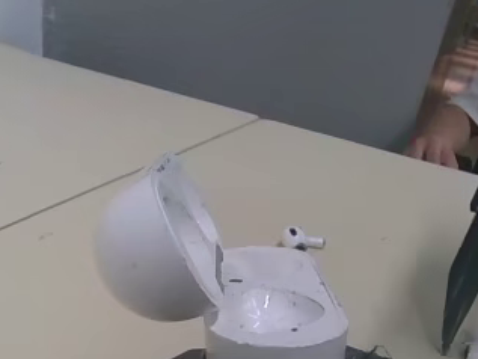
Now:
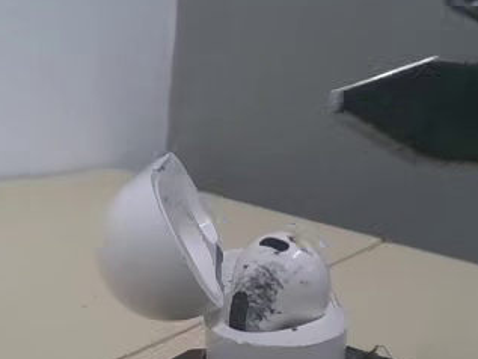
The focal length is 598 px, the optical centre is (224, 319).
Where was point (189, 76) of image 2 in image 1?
out of view
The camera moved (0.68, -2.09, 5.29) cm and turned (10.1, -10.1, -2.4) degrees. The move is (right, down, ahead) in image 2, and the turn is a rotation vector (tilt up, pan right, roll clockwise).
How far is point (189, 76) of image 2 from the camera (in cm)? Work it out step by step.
Same point in image 1: out of view, so can't triangulate
Depth ≈ 83.7 cm
